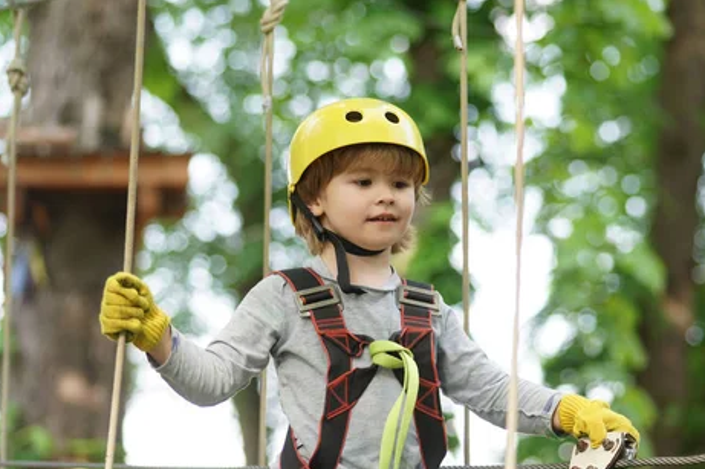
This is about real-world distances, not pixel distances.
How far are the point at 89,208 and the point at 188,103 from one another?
767 cm

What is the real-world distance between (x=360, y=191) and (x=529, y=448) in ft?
35.0

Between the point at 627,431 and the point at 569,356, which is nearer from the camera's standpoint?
the point at 627,431

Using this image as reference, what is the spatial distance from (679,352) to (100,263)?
6666 mm

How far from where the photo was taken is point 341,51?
12.4m

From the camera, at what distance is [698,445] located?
17705mm

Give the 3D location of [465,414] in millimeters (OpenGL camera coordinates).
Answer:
(209, -333, -4461)

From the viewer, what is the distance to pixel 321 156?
403cm

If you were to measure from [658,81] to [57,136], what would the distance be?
8310 mm

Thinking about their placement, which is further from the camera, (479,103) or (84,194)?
(479,103)

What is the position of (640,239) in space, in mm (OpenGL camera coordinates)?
(1468, -23, -12343)

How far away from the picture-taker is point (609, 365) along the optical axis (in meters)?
12.5

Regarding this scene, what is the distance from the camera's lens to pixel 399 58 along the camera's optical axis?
11.4 meters

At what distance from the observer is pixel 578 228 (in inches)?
466

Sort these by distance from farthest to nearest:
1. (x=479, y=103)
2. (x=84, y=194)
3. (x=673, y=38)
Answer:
(x=673, y=38) → (x=479, y=103) → (x=84, y=194)

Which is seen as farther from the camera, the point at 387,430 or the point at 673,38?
the point at 673,38

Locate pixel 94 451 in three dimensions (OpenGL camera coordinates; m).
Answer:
(-0.94, -0.79, -8.76)

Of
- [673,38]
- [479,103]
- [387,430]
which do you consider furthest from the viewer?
[673,38]

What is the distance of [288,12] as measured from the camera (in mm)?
12971

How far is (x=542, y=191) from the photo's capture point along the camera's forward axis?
41.2 ft

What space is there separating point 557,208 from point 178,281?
6.84m

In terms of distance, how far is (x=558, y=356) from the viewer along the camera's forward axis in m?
13.2

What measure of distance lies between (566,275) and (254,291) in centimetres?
802
